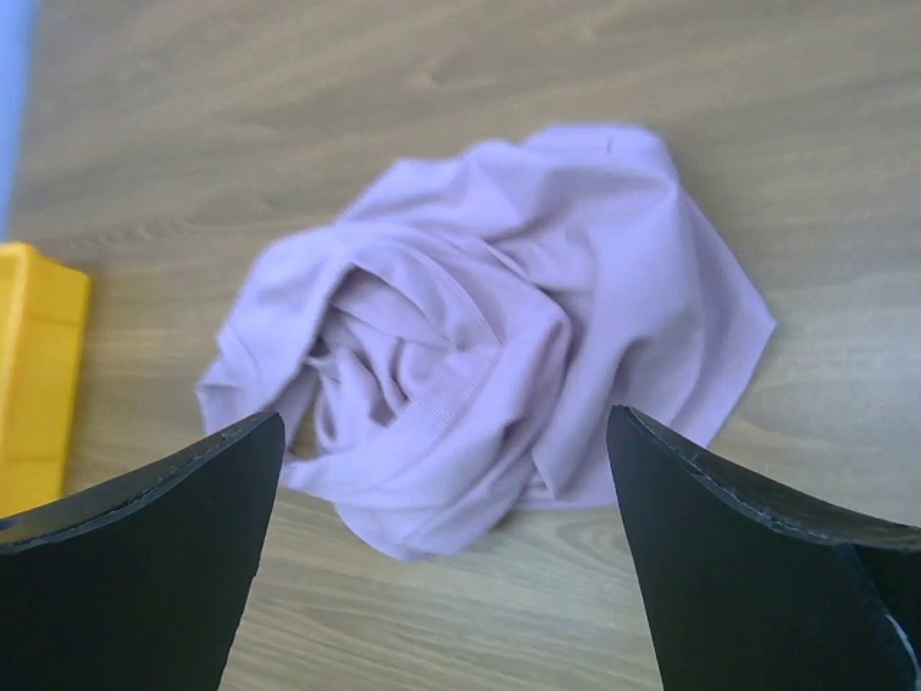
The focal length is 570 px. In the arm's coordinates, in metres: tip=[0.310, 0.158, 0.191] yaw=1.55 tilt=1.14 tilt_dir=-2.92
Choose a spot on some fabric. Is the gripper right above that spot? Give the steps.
Fabric: pixel (507, 291)
Going straight down, the gripper lands at: (608, 443)
Error right in the picture ~ -0.036 m
Error up in the picture ~ 0.076 m
Picture right, in the arm's axes = (cos(yaw), sin(yaw)) = (cos(1.55), sin(1.55)) = (0.021, 1.000)
Picture up, in the arm's axes = (-sin(yaw), cos(yaw)) = (-1.000, 0.021)
Move = error right * picture right + error up * picture up = -0.036 * (0.021, 1.000) + 0.076 * (-1.000, 0.021) = (-0.077, -0.034) m
Target = tip + move = (0.310, 0.158) + (-0.077, -0.034) = (0.233, 0.124) m
Length of the move = sqrt((-0.077)**2 + (-0.034)**2) = 0.084 m
Lined up (within 0.02 m)? 0.084 >= 0.02, so no
